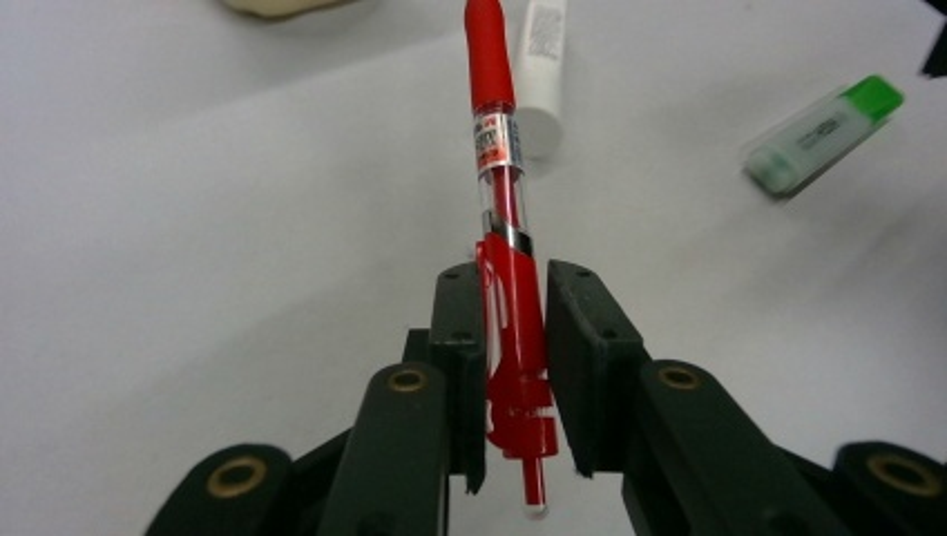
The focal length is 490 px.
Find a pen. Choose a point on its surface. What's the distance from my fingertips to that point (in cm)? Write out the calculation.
Where the fingertips would meet: pixel (514, 300), depth ≈ 11.4 cm
Pen: pixel (499, 168), depth ≈ 10.0 cm
Ahead = object depth − fingertip depth = 10.0 − 11.4 = -1.4 cm
Right of the fingertips ≈ -0.4 cm
Down from the fingertips ≈ -2.8 cm
Distance = √(ahead² + right² + down²) = √((-1.4)² + (-0.4)² + (-2.8)²) = 3.2 cm
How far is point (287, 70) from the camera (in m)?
0.202
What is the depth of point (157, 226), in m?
0.160
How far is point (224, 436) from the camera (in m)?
0.136
